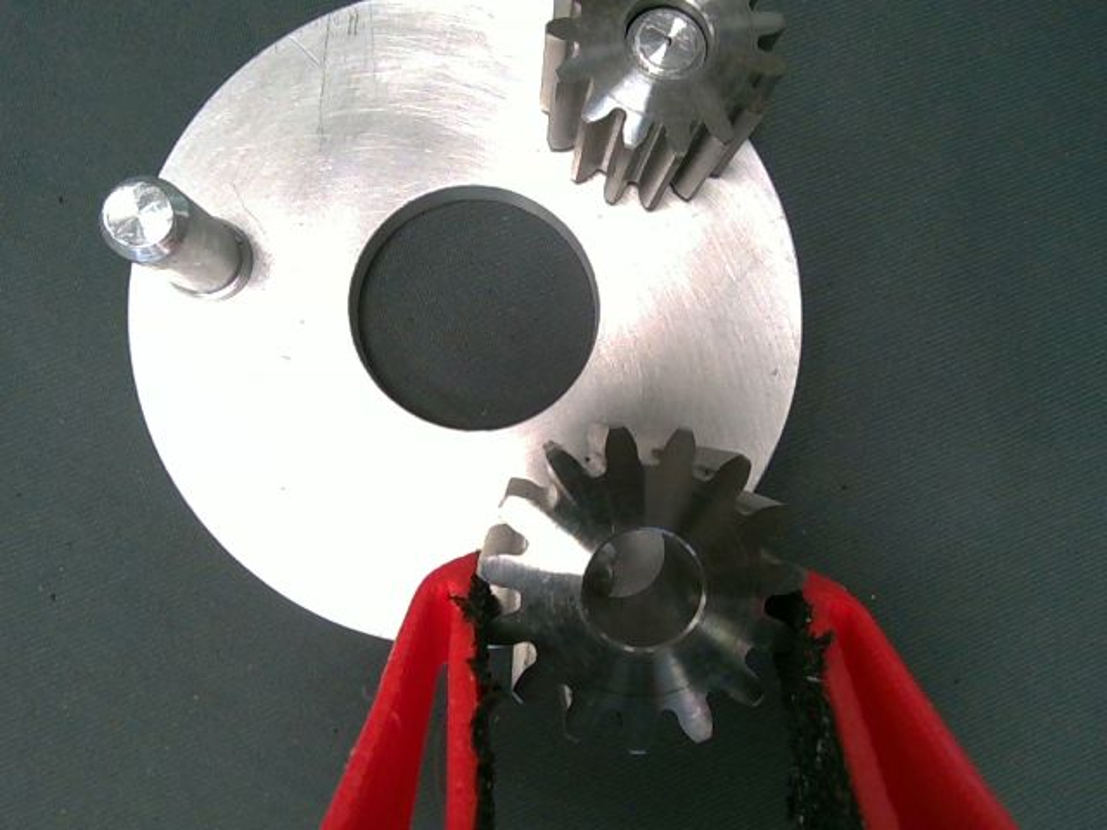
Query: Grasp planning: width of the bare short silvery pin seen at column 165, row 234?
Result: About 13 mm
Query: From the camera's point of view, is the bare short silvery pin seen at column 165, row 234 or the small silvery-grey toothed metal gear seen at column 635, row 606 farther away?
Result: The bare short silvery pin
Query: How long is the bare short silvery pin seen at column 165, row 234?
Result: About 26 mm
